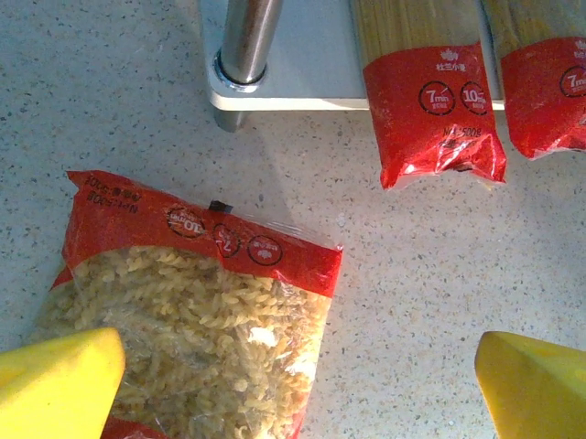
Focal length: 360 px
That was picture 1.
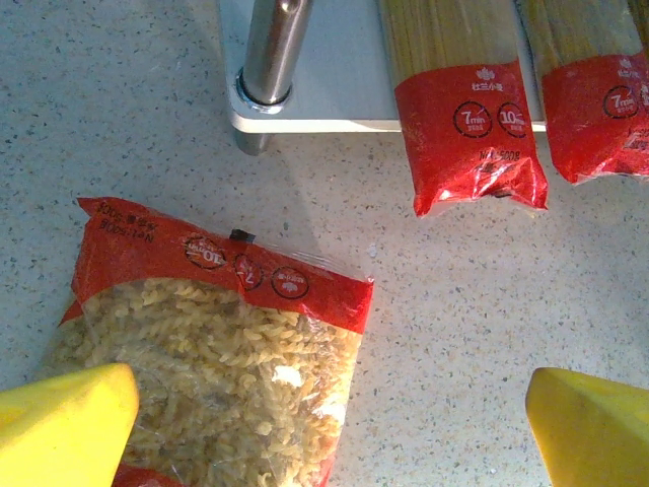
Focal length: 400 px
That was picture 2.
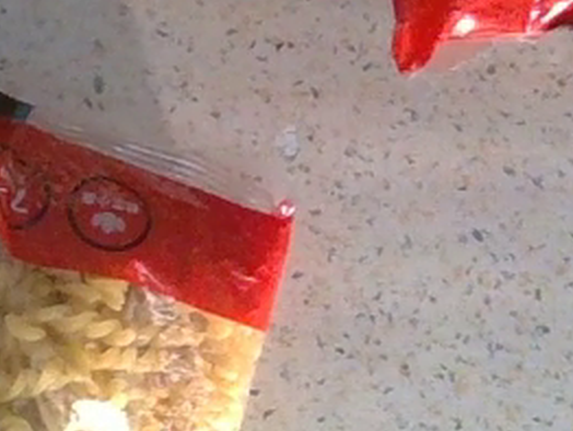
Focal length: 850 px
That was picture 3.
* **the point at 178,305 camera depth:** 21.6 centimetres
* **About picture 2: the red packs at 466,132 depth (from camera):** 20.3 centimetres
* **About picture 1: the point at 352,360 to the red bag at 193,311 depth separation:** 6.5 centimetres
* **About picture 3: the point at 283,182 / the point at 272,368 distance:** 5.7 centimetres
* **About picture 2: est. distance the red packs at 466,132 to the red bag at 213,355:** 17.1 centimetres
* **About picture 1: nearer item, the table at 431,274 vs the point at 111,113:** the point at 111,113
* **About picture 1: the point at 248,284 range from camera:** 20.4 centimetres
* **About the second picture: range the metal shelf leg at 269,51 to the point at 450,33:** 11.0 centimetres
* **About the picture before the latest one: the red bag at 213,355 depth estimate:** 19.4 centimetres
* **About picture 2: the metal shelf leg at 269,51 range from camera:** 17.0 centimetres
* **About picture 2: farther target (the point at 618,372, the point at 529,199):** the point at 618,372
